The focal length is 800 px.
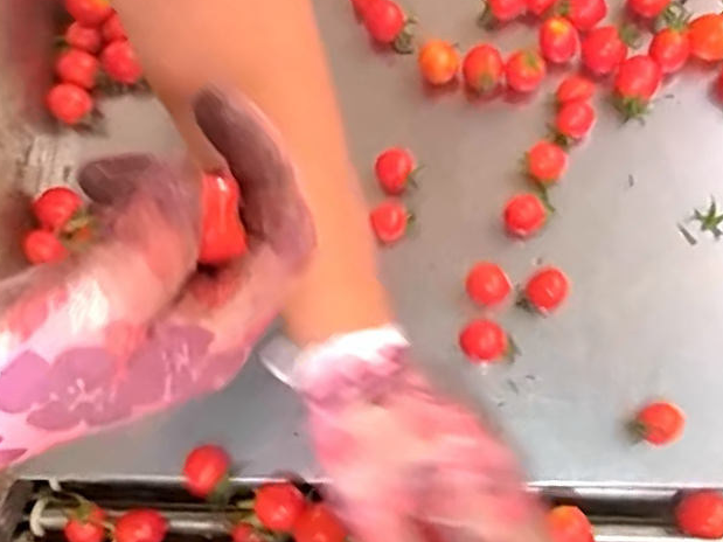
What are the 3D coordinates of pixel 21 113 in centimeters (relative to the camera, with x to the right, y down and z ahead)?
(-21.9, -10.2, 53.4)

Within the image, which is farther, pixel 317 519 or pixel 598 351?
pixel 598 351

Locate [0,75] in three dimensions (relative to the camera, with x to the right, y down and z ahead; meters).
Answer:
(-0.223, -0.122, 0.514)

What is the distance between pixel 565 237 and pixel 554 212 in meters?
0.02

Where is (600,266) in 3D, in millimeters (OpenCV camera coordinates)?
(154, -3, 505)

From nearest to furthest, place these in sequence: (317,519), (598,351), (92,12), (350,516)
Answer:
(350,516), (317,519), (598,351), (92,12)

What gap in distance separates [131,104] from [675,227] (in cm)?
39.2

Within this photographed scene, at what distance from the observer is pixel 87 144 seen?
0.59m

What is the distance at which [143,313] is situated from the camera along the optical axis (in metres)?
0.21

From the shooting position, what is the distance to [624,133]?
1.730ft

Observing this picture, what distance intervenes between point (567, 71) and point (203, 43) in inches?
11.39

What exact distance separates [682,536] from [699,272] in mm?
161

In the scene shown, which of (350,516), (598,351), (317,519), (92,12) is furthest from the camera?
(92,12)

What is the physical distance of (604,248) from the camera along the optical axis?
1.665ft

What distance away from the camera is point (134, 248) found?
0.672ft

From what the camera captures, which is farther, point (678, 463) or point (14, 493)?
point (14, 493)

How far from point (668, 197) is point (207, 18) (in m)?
0.32

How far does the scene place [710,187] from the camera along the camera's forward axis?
50.2cm

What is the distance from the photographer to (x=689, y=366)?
478mm

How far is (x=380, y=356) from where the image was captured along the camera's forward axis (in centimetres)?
39.1

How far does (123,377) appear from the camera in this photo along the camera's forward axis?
22.2 cm

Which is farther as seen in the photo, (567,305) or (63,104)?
(63,104)

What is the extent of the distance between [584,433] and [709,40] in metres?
0.27
